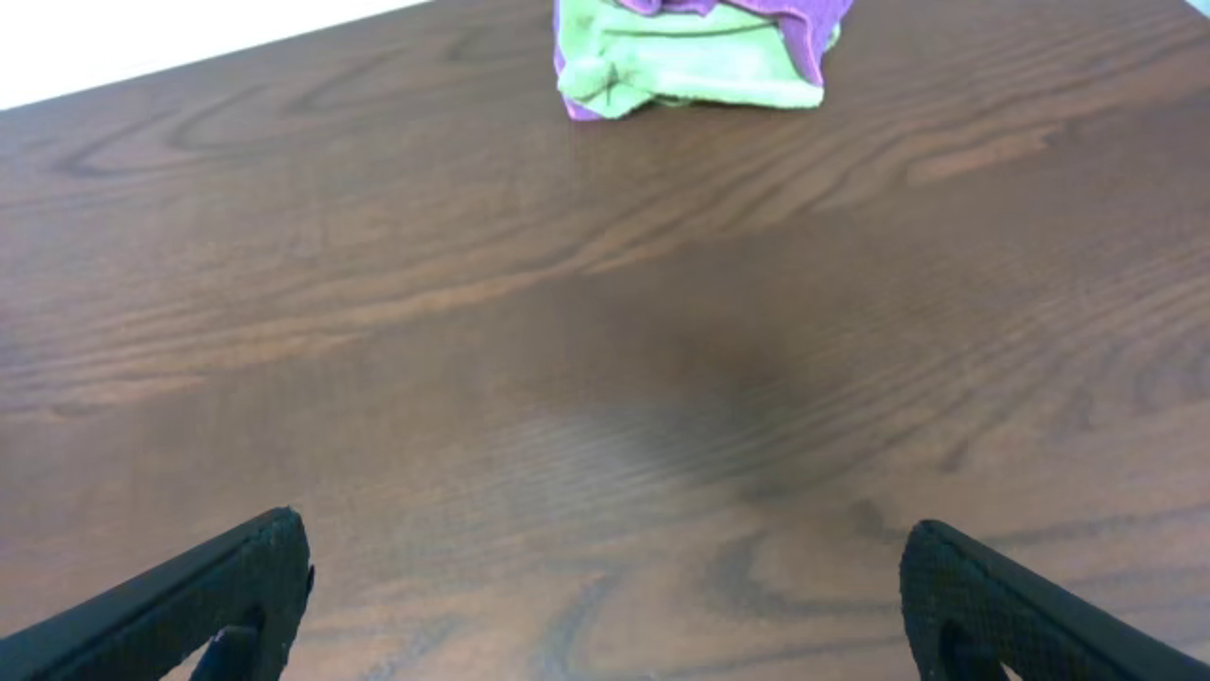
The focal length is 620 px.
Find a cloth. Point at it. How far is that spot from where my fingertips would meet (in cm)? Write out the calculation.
Where the fingertips would meet: at (598, 563), depth ≈ 9.5 cm
Cloth: at (666, 57), depth ≈ 41.1 cm
Forward = object depth - fingertip depth = 41.1 - 9.5 = 31.6 cm
Right of the fingertips ≈ 4.5 cm
Down from the fingertips ≈ -22.3 cm
Total distance = √(forward² + right² + down²) = √(31.6² + 4.5² + (-22.3)²) = 38.9 cm
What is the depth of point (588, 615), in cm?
29.5
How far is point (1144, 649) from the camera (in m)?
0.059
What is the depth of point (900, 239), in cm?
38.3
